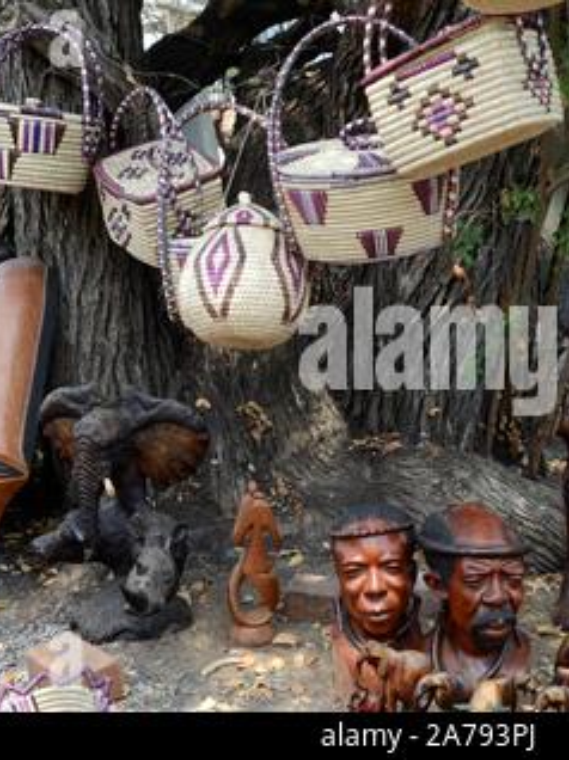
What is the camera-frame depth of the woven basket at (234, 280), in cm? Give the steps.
Edge pixels: (242, 191), (242, 350)
Actual span across the line of sight ~ 33.7 cm
Span in pixels = 350 - 191 = 159 px
Focal length ~ 1180 px
Depth = focal length * actual span / span in pixels = 1180 * 33.7 / 159 = 250.1 cm
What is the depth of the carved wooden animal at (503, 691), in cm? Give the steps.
Edge pixels: (471, 694), (530, 693)
Actual span across the line of sight ~ 11.5 cm
Span in pixels = sqrt((530 - 471)**2 + (694 - 693)**2) = 59 px
Depth = focal length * actual span / span in pixels = 1180 * 11.5 / 59 = 230.0 cm
